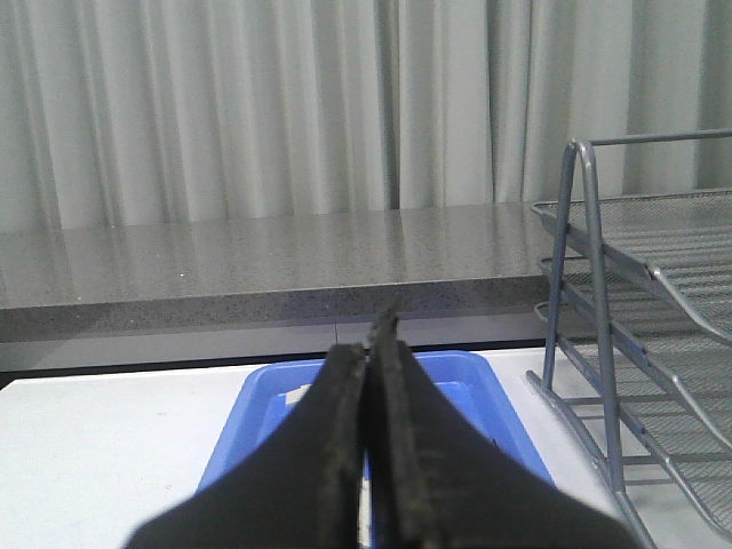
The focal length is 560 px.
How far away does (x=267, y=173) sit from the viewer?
3.936 feet

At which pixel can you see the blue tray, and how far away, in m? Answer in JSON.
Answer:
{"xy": [485, 384], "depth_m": 0.558}

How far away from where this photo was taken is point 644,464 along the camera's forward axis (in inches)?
17.52

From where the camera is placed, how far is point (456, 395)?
591 millimetres

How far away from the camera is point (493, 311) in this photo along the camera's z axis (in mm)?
702

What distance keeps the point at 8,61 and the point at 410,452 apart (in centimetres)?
141.2

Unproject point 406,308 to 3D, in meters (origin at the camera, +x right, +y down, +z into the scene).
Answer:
(0.050, 0.074, 0.700)

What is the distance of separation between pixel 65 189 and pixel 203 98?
0.354 metres

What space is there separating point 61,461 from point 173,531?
561mm

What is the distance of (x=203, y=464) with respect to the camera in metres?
0.507

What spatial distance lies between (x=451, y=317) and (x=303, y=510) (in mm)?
654

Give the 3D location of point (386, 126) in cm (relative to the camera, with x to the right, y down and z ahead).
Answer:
(4.1, -26.2, 120.0)

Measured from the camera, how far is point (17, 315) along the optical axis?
69.4 centimetres

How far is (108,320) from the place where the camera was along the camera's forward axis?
697 mm

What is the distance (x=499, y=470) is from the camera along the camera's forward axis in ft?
0.234

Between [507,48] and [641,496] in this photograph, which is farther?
[507,48]

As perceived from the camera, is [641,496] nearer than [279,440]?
No

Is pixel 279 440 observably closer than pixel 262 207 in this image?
Yes
